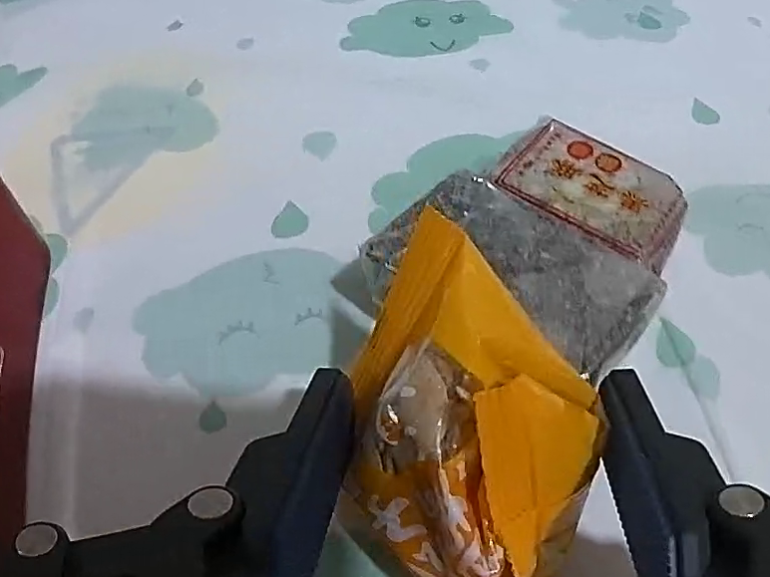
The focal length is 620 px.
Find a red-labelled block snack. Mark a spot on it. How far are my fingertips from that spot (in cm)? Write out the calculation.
Where the fingertips would meet: at (475, 388), depth ≈ 13.1 cm
Red-labelled block snack: at (589, 188), depth ≈ 15.5 cm
Ahead = object depth - fingertip depth = 15.5 - 13.1 = 2.4 cm
Right of the fingertips ≈ 2.9 cm
Down from the fingertips ≈ -4.5 cm
Straight-line distance = √(ahead² + right² + down²) = √(2.4² + 2.9² + (-4.5)²) = 5.9 cm
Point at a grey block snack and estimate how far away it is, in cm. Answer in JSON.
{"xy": [541, 280], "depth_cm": 13.4}
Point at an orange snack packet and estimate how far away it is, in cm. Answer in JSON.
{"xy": [473, 450], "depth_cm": 9.2}
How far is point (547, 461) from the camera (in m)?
0.095
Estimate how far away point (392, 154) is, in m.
0.194
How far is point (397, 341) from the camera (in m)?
0.102
